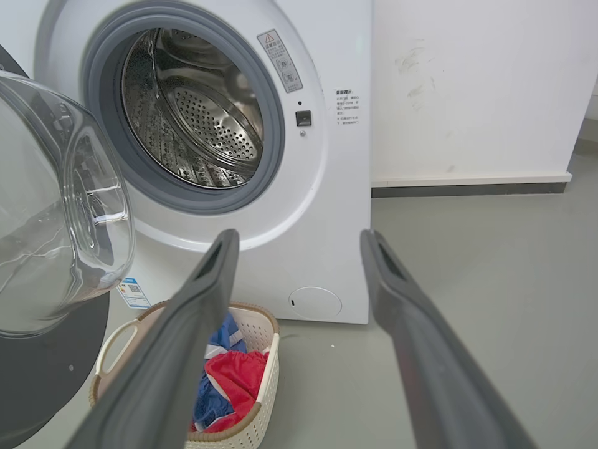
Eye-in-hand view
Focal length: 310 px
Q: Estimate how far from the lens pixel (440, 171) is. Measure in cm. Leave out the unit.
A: 107.5
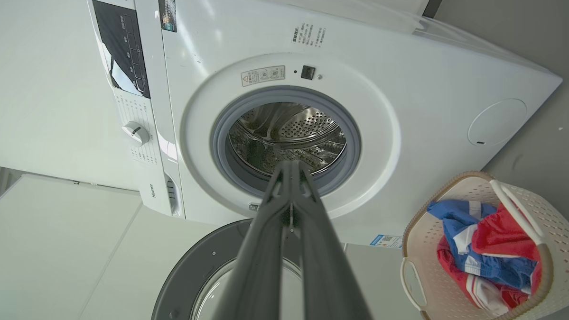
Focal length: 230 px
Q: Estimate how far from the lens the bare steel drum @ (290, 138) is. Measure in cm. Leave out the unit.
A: 94.1
